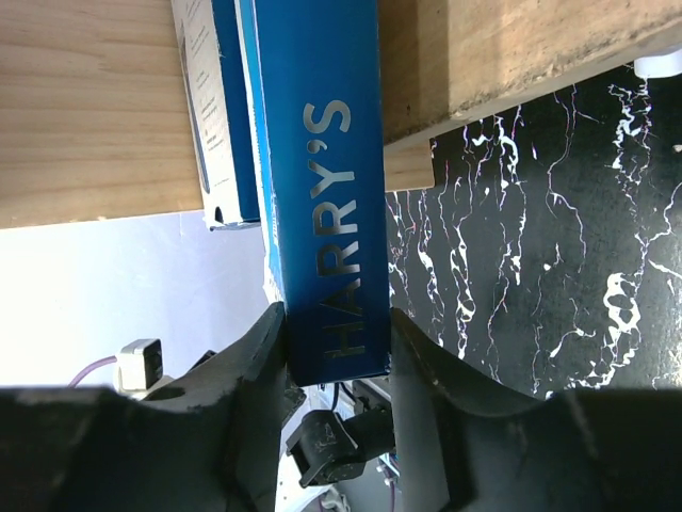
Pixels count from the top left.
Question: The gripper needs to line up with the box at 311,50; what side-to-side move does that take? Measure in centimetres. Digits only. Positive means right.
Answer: -0.7

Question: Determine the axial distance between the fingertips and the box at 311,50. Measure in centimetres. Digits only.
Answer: 3.7

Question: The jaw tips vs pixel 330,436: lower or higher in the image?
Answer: higher

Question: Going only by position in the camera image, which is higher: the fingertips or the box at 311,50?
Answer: the box at 311,50

